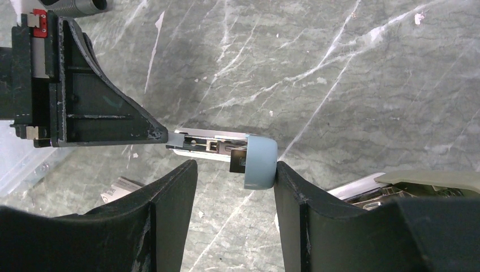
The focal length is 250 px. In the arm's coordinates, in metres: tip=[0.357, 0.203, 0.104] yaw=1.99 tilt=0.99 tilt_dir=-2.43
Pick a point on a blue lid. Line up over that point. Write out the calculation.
Blue lid: at (260, 161)
Spot straight below the gripper: (278, 159)
Offset right in the picture ≈ 0.024 m (measured in the arm's xy plane; from this camera angle, the point appears left of the landing spot)
Offset up in the picture ≈ 0.005 m
Picture right, in the arm's axes = (cos(yaw), sin(yaw)) = (cos(1.99), sin(1.99)) = (-0.407, 0.913)
Picture up, in the arm's axes = (-sin(yaw), cos(yaw)) = (-0.913, -0.407)
Move = offset right × picture right + offset up × picture up = 0.024 × (-0.407, 0.913) + 0.005 × (-0.913, -0.407) = (-0.014, 0.020) m
Target = tip + move = (0.357, 0.203) + (-0.014, 0.020) = (0.343, 0.223) m
Distance to move = √((-0.014)² + 0.020²) = 0.024 m
Already lined up (within 0.02 m)? 0.024 ≥ 0.02, so no
